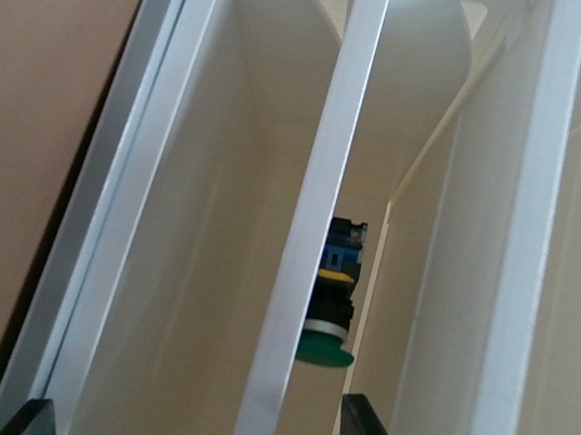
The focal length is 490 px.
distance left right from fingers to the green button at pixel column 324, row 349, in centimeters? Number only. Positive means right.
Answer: +5.5
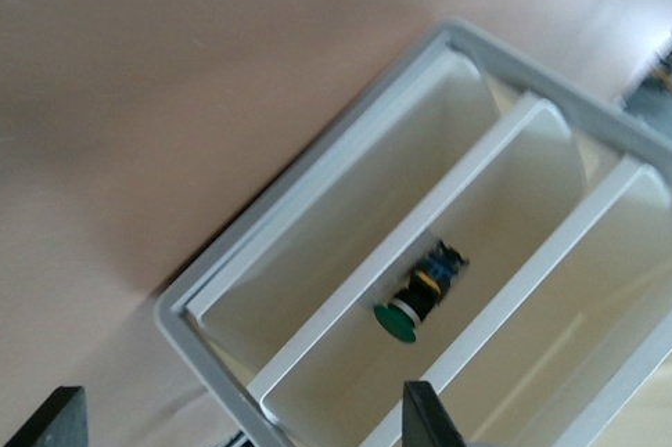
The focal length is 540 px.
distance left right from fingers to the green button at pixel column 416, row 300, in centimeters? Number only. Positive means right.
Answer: +10.9
